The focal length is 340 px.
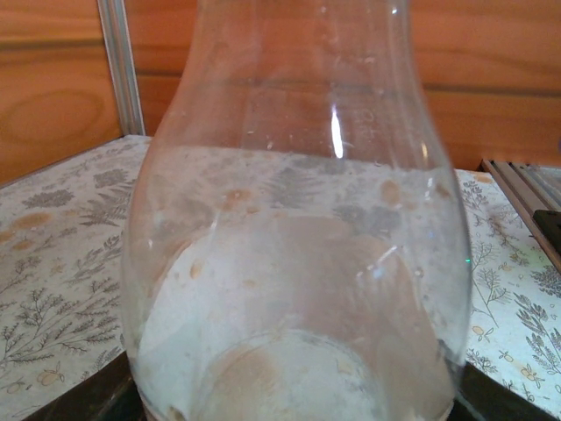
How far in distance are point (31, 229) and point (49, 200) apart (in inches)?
3.07

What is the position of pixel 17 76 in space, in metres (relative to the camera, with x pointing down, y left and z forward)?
(-0.212, 0.419, 0.538)

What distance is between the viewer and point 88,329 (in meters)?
0.265

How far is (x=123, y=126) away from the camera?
769mm

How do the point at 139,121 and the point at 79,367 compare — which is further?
the point at 139,121

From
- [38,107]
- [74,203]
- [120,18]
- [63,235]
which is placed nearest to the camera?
[63,235]

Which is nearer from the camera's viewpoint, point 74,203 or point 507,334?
point 507,334

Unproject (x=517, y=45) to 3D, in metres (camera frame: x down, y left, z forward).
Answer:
(-0.259, -0.372, 0.533)

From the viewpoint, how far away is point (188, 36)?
65.9 centimetres

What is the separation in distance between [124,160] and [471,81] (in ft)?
1.987

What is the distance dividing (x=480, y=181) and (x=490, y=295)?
0.294 meters

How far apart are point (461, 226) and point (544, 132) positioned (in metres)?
0.328

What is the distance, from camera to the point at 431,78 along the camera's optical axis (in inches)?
22.88

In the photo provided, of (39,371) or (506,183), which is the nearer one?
(39,371)

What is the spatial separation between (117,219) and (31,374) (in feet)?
0.697

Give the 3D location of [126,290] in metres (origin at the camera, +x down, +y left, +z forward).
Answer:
(0.070, 0.134, 0.295)

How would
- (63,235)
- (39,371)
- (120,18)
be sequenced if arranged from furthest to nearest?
(120,18)
(63,235)
(39,371)

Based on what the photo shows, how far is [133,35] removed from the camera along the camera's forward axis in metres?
0.686

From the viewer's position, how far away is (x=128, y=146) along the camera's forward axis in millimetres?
666

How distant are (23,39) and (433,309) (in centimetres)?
69.0

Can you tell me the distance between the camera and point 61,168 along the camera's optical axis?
0.555m

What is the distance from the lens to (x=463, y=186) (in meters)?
0.523

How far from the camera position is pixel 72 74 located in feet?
2.063
